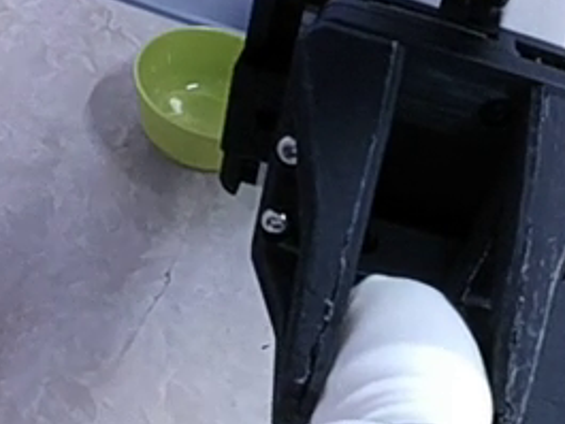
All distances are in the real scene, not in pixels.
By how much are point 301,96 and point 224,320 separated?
30.4 cm

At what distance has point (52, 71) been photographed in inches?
20.41

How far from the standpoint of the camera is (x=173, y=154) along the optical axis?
48.5cm

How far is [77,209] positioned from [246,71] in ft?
0.98

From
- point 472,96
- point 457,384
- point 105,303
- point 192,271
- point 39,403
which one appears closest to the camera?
point 457,384

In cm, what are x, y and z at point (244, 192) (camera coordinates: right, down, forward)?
(-2.6, -1.3, 50.2)

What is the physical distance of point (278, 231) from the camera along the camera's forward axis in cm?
16.9

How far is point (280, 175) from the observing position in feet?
0.55

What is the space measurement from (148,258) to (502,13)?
315mm

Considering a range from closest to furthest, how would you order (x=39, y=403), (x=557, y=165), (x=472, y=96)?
(x=557, y=165), (x=472, y=96), (x=39, y=403)

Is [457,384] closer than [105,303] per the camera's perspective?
Yes

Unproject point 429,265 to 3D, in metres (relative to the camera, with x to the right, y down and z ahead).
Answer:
(0.036, 0.013, 0.180)

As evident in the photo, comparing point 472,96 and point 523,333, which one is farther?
point 472,96

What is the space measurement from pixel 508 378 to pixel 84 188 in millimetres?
382

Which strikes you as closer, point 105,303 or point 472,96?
point 472,96

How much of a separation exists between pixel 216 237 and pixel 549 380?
0.780ft

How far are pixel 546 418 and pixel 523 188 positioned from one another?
36.7 cm

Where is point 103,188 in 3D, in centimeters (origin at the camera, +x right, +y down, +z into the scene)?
(-11.3, -1.4, 46.6)

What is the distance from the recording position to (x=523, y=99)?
0.498 feet

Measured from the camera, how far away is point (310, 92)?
0.14 m

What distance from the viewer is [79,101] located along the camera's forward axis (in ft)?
1.67

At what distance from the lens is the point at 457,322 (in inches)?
4.87

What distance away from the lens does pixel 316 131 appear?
0.448 feet
